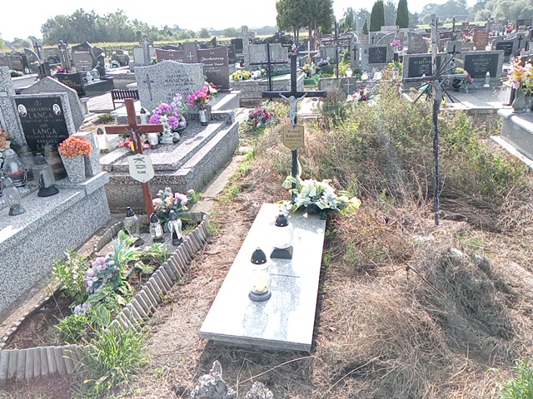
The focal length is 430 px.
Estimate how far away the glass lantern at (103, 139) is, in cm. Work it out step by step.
Edge pixels: (99, 127), (105, 151)
Actual span ≈ 29.8 cm
Span in the image = √((105 - 99)² + (151 - 127)²) = 25 px
Depth = focal length × actual span / span in the image = 430 × 29.8 / 25 = 512.6 cm
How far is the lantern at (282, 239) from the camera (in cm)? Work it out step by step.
Edge pixels: (284, 213), (279, 259)
Actual span ≈ 31.5 cm
Span in the image = √((284 - 279)² + (259 - 213)²) = 46 px
Depth = focal length × actual span / span in the image = 430 × 31.5 / 46 = 294.5 cm
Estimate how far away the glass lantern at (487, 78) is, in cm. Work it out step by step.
Edge pixels: (487, 71), (486, 87)
Actual span ≈ 30.8 cm
Span in the image = √((487 - 486)² + (87 - 71)²) = 16 px
Depth = focal length × actual span / span in the image = 430 × 30.8 / 16 = 827.8 cm
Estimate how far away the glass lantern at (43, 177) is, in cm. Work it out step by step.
Edge pixels: (39, 153), (49, 196)
Actual span ≈ 35.4 cm
Span in the image = √((49 - 39)² + (196 - 153)²) = 44 px
Depth = focal length × actual span / span in the image = 430 × 35.4 / 44 = 346.0 cm
